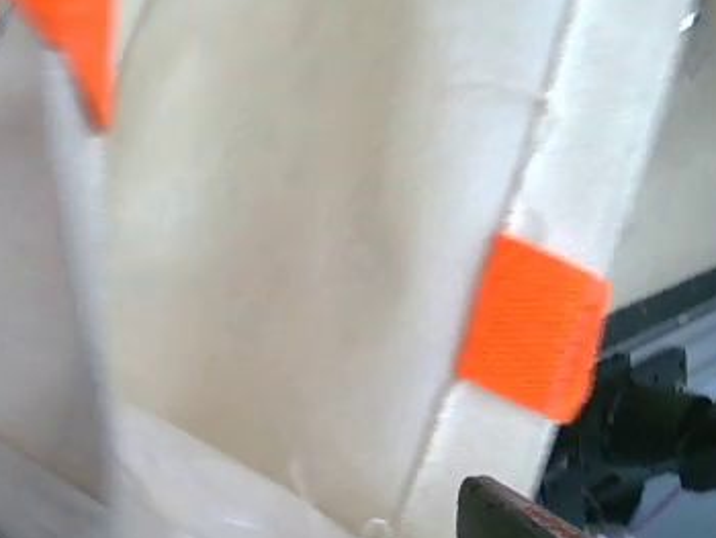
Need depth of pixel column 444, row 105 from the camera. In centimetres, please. 22.7 cm
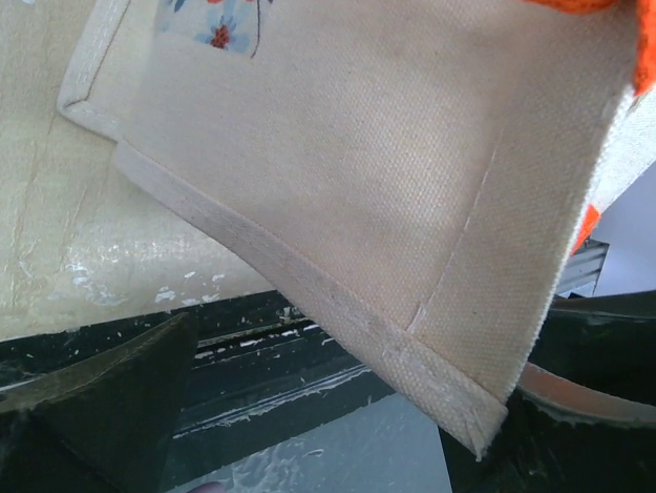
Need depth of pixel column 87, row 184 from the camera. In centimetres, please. 22.1 cm
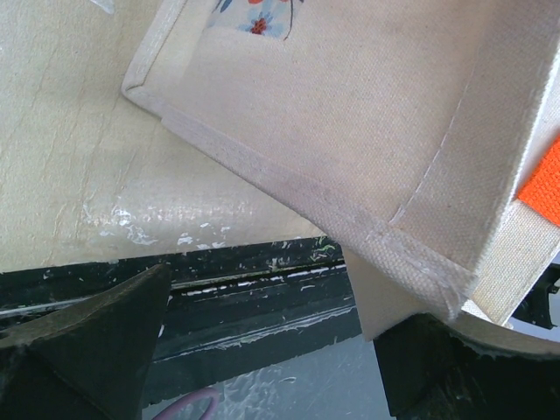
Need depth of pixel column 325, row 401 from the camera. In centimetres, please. 46.2 cm
